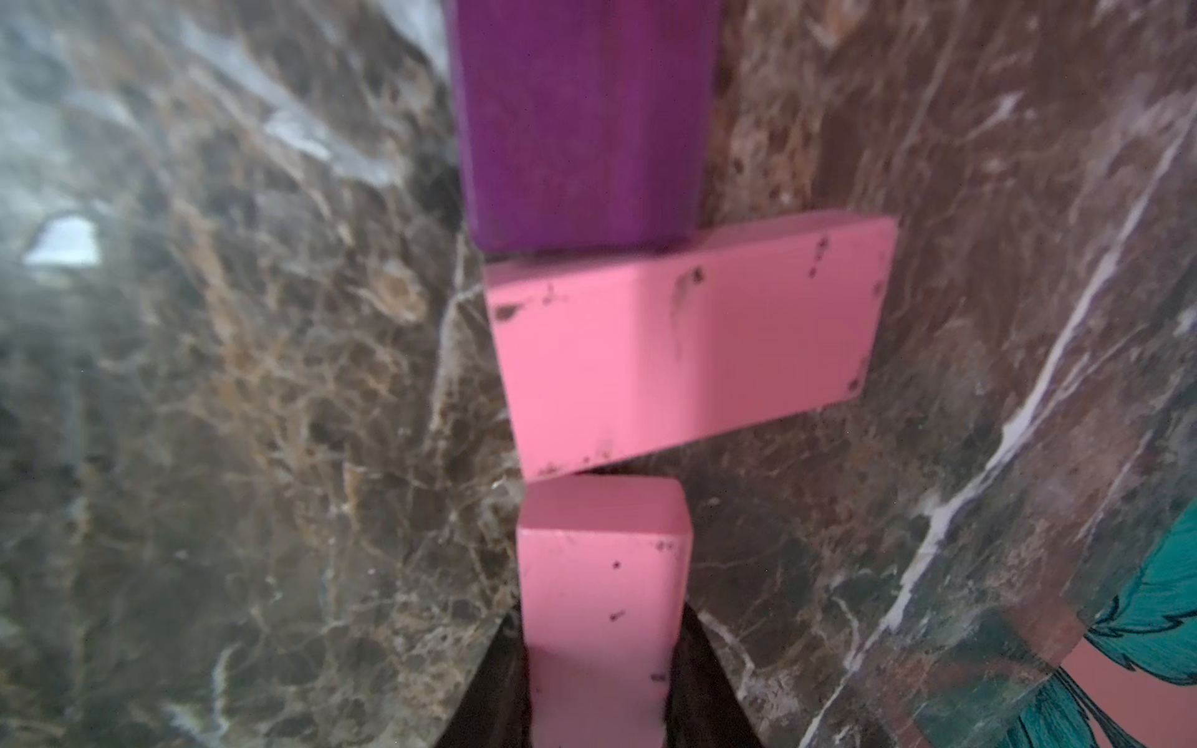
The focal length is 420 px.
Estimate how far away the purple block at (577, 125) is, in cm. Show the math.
Actual size: about 2.9 cm
Edge pixels: (458, 125), (707, 125)
Apparent size = 707 - 458 = 249 px
Depth = focal length * actual size / apparent size = 420 * 2.9 / 249 = 4.9 cm
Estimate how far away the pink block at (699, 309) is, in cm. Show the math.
Actual size: about 3.0 cm
Edge pixels: (687, 242), (722, 432)
Apparent size = sqrt((722 - 687)^2 + (432 - 242)^2) = 193 px
Depth = focal length * actual size / apparent size = 420 * 3.0 / 193 = 6.5 cm
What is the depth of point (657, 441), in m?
0.067
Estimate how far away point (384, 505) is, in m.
0.076
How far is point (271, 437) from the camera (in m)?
0.066
